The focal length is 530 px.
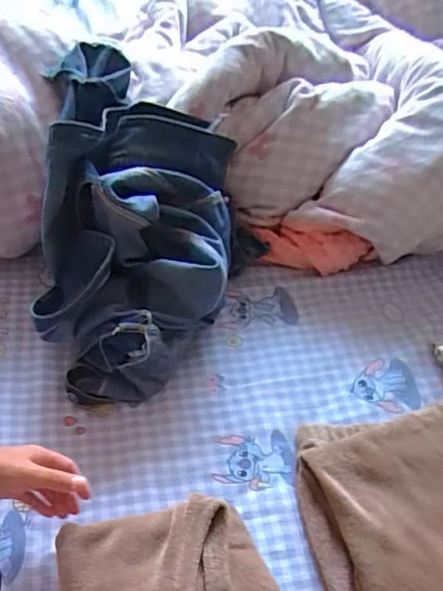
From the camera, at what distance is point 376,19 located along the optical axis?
1.275 meters

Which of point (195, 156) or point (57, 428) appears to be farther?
point (195, 156)

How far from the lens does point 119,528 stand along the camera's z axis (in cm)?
50.7

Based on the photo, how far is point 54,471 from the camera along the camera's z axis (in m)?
0.489

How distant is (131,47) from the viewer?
1.162 metres

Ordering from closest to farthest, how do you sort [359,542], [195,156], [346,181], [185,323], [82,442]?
[359,542] < [82,442] < [185,323] < [195,156] < [346,181]

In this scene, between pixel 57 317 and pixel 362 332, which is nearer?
pixel 57 317

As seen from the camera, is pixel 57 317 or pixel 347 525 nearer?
pixel 347 525

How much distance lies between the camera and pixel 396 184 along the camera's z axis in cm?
91.5

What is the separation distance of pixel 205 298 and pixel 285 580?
37.3 cm

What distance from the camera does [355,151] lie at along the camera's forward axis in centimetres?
97.0

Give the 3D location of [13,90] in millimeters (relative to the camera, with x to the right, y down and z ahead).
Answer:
(-321, -295, 857)

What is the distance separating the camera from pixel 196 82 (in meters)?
0.959

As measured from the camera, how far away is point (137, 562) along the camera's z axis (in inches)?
18.89

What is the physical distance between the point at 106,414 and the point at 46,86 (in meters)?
0.533

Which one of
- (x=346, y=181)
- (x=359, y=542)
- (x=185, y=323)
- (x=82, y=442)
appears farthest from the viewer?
(x=346, y=181)

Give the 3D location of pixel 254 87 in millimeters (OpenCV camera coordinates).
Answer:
(36, -305, 970)

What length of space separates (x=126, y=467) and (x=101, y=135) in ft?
1.408

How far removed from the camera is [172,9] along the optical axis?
1239 millimetres

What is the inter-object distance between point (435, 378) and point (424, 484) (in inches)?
9.04

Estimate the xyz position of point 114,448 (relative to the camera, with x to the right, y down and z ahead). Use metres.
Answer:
(-0.140, 0.200, 0.658)

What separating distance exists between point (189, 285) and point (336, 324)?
10.83 inches

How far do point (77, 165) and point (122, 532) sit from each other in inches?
18.44
